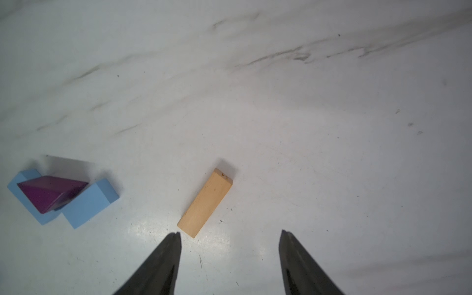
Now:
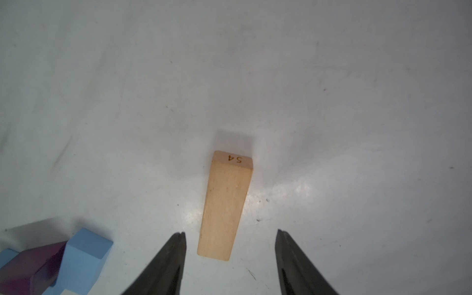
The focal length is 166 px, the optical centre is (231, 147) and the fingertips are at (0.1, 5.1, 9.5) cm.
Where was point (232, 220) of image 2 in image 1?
[209, 210]
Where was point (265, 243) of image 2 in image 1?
[219, 238]
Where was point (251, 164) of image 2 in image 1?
[232, 183]
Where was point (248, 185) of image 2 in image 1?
[225, 193]
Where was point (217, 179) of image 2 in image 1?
[212, 182]
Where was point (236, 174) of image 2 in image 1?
[222, 183]
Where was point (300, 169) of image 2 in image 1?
[255, 198]
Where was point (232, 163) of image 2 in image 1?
[223, 177]
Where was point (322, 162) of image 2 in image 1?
[267, 199]
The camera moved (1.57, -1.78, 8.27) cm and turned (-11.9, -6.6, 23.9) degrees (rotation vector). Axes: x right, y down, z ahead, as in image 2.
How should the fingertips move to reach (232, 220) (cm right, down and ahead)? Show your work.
In image 1: (209, 210)
Lens distortion: small
Without the rotation = (209, 210) rotated by (11.9, 6.6, -23.9) degrees = (247, 173)
Disparity in y = 173 - 220 = -47 px
Pixels from centre = 173 - 147 = 26 px
Depth = (focal length * move down - pixels from centre * move ahead) / disparity = (166 * (-1.78) - 26 * 8.27) / (-47) = (-295.48 - 215.02) / (-47) = -510.5 / (-47) = 10.9 cm
Right of the camera: about 0.1 cm
Down from the camera: about 4.5 cm
Offset = (right, down, depth) - fingertips = (0.1, 4.5, 10.9) - (0.1, 5.1, 9.5) = (0.0, -0.6, 1.4) cm
If I closed now, would that point be between the fingertips? maybe
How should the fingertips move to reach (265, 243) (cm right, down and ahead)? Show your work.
In image 1: (219, 238)
Lens distortion: small
Without the rotation = (219, 238) rotated by (11.9, 6.6, -23.9) degrees = (266, 192)
Disparity in y = 192 - 243 = -51 px
Pixels from centre = 192 - 147 = 45 px
Depth = (focal length * move down - pixels from centre * move ahead) / disparity = (166 * (-1.78) - 45 * 8.27) / (-51) = (-295.48 - 372.15) / (-51) = -667.63 / (-51) = 13.1 cm
Right of the camera: about 2.6 cm
Down from the camera: about 7.1 cm
Offset = (right, down, depth) - fingertips = (2.6, 7.1, 13.1) - (0.1, 5.1, 9.5) = (2.5, 2.0, 3.6) cm
If I closed now, would that point be between the fingertips? no
